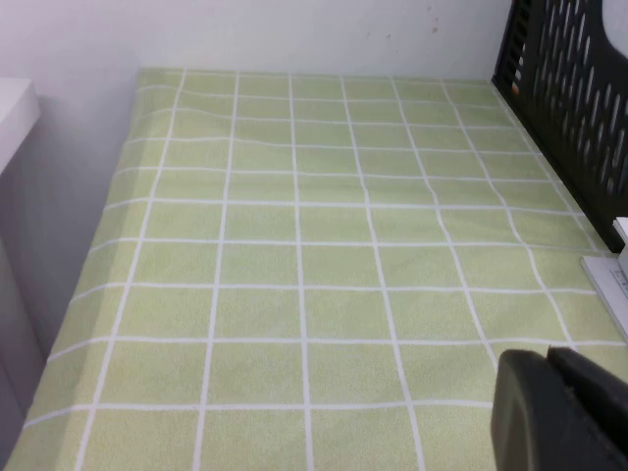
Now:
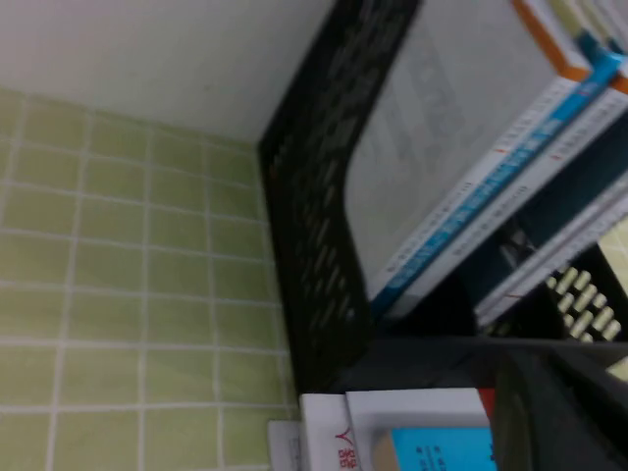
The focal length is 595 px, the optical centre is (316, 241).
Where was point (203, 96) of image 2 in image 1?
[437, 37]
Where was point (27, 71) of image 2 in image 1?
[292, 46]
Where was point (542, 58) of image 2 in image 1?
out of view
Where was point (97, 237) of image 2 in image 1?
[373, 145]
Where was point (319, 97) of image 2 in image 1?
out of view
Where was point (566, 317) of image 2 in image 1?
out of view
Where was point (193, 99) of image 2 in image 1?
[428, 43]
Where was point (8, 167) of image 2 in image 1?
[291, 110]
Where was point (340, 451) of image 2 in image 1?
out of view
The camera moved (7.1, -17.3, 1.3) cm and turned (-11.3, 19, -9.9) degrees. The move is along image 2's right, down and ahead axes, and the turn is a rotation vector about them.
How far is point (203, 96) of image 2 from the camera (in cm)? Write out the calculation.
Same point in image 1: (437, 37)
Lens distortion: small
With the camera's turn undone = (437, 37) rotated by (11.3, -19, 9.9) degrees = (286, -90)
Parallax in y = -90 − 96 = -186 px
Pixels from centre = -90 − 241 = -331 px
Depth = (focal length × move down − pixels from centre × move ahead) ÷ parallax = (595 × (-17.3) − (-331) × 1.3) ÷ (-186) = (-10293.5 − (-430.3)) ÷ (-186) = -9863.2 ÷ (-186) = 53.0 cm
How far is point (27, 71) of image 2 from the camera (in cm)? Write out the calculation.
Same point in image 1: (292, 46)
Lens distortion: small
With the camera's turn undone = (292, 46) rotated by (11.3, -19, 9.9) degrees = (124, -134)
Parallax in y = -134 − 71 = -205 px
Pixels from centre = -134 − 241 = -375 px
Depth = (focal length × move down − pixels from centre × move ahead) ÷ parallax = (595 × (-17.3) − (-375) × 1.3) ÷ (-205) = (-10293.5 − (-487.5)) ÷ (-205) = -9806 ÷ (-205) = 47.8 cm
